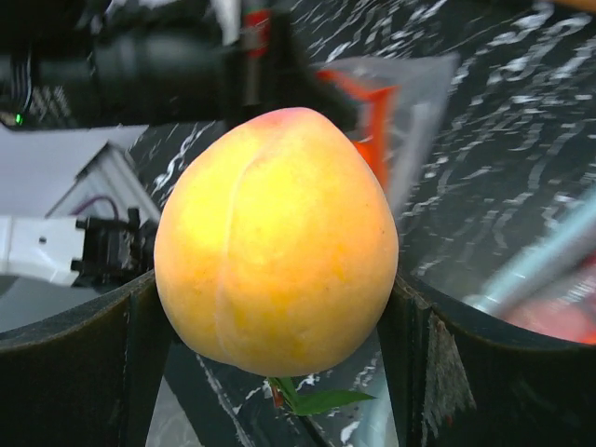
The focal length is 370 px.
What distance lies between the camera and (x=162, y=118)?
0.192m

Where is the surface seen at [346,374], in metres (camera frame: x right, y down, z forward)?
(0.051, 0.157, 0.388)

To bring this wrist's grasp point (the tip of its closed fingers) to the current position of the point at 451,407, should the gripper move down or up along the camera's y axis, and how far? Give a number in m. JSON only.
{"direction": "down", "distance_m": 0.022}

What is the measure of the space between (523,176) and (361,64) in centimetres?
26.2

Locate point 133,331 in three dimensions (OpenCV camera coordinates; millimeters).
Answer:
(-44, 28, 97)

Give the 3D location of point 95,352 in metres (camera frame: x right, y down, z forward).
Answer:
(-0.044, 0.027, 0.079)

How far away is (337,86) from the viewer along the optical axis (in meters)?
0.231

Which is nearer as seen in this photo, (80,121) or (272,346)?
(272,346)

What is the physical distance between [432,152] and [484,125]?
0.063 m

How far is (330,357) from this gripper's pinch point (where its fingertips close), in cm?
5.3

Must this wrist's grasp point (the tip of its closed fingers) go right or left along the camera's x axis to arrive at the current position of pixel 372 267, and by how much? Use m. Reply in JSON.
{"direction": "right", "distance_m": 0.029}

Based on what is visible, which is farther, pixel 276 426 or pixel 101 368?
pixel 276 426

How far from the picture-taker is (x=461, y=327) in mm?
79

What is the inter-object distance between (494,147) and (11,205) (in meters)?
0.760

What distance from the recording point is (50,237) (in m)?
0.372

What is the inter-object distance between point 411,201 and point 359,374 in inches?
7.82

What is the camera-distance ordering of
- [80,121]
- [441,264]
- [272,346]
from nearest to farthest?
1. [272,346]
2. [80,121]
3. [441,264]

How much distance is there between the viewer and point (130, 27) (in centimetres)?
16.6

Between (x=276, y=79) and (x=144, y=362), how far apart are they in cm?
15.6

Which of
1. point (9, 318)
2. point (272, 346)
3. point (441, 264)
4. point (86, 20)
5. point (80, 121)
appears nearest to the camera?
point (272, 346)

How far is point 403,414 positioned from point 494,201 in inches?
13.26

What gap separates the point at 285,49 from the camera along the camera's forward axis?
7.22 inches

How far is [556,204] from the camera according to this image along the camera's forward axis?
36.1cm

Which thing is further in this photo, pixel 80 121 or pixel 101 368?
pixel 80 121

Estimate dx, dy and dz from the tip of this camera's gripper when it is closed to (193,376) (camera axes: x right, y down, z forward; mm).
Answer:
(-124, 171, 308)

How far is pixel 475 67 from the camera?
44.1 centimetres

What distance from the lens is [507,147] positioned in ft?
1.303
